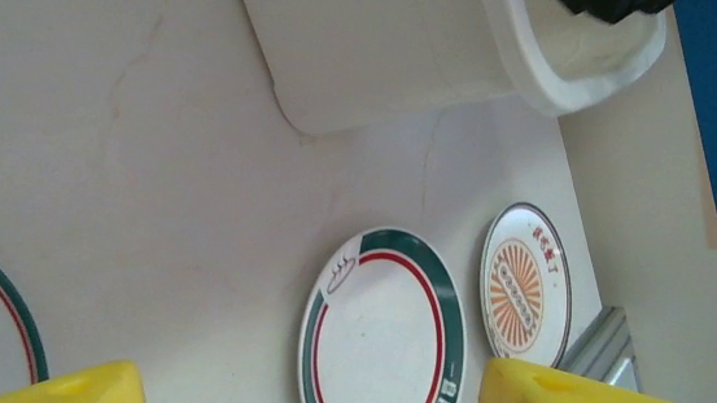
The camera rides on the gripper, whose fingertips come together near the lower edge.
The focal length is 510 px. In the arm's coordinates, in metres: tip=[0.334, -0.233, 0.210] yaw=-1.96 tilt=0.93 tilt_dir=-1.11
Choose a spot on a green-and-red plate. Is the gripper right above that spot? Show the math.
Green-and-red plate: pixel (383, 354)
Where the gripper would land: (42, 335)
Offset right in the picture ≈ 0.238 m
Offset up in the picture ≈ -0.026 m
Picture right, in the arm's axes = (cos(yaw), sin(yaw)) = (cos(-1.96), sin(-1.96)) = (-0.379, -0.925)
Picture up, in the arm's axes = (-sin(yaw), cos(yaw)) = (0.925, -0.379)
Move = offset right · picture right + offset up · picture up = 0.238 · (-0.379, -0.925) + (-0.026) · (0.925, -0.379) = (-0.114, -0.210) m
Target = tip + move = (0.334, -0.233) + (-0.114, -0.210) = (0.220, -0.443) m
Length of the move = √((-0.114)² + (-0.210)²) = 0.239 m
Lined up (within 0.02 m)? 0.239 ≥ 0.02, so no
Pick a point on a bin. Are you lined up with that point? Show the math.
Bin: pixel (380, 16)
Where the gripper would land: (42, 335)
Offset right in the picture ≈ 0.120 m
Offset up in the picture ≈ 0.157 m
Picture right, in the arm's axes = (cos(yaw), sin(yaw)) = (cos(-1.96), sin(-1.96)) = (-0.379, -0.925)
Picture up, in the arm's axes = (-sin(yaw), cos(yaw)) = (0.925, -0.379)
Move = offset right · picture right + offset up · picture up = 0.120 · (-0.379, -0.925) + 0.157 · (0.925, -0.379) = (0.100, -0.171) m
Target = tip + move = (0.334, -0.233) + (0.100, -0.171) = (0.434, -0.404) m
Length of the move = √(0.100² + (-0.171)²) = 0.198 m
Lined up (within 0.02 m)? 0.198 ≥ 0.02, so no
